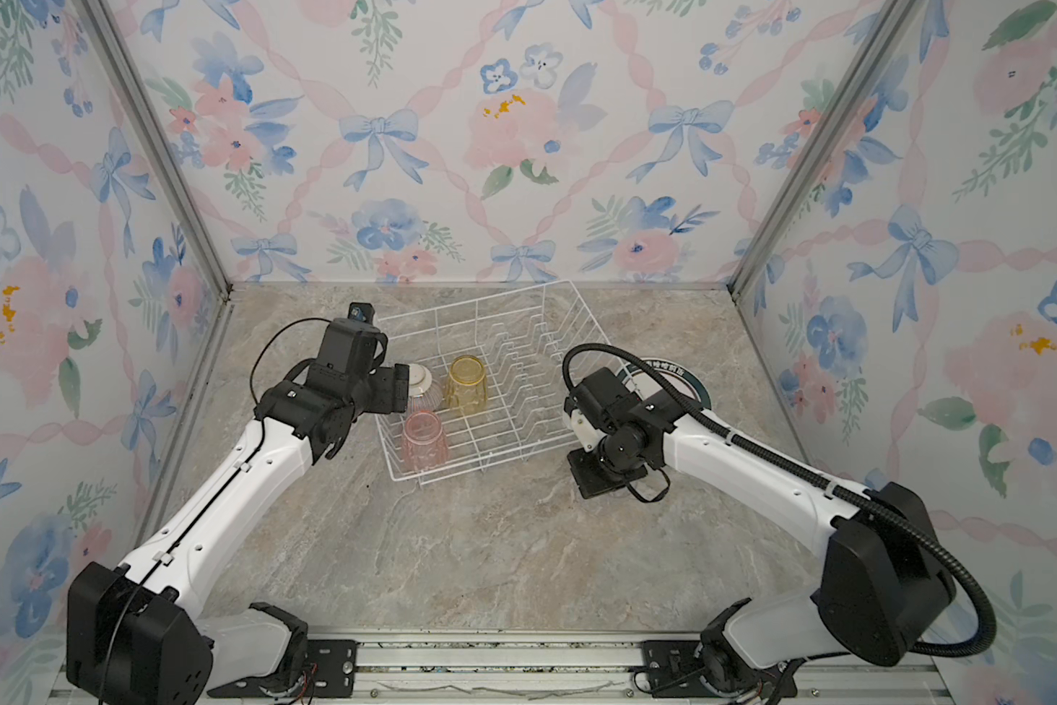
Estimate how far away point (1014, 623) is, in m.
0.652
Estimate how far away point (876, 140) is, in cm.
87.7
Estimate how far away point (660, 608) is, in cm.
81.0
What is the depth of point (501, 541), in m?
0.874
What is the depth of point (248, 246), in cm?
118.0
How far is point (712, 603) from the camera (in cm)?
81.9
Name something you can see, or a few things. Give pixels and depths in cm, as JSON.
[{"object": "pink glass cup", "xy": [424, 446], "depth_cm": 87.1}]
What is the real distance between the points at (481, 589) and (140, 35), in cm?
101.3
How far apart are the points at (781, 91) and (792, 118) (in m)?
0.068
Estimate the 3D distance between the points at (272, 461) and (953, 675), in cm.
97.0
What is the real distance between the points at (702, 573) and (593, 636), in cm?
20.2
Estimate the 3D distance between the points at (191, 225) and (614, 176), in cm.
85.3
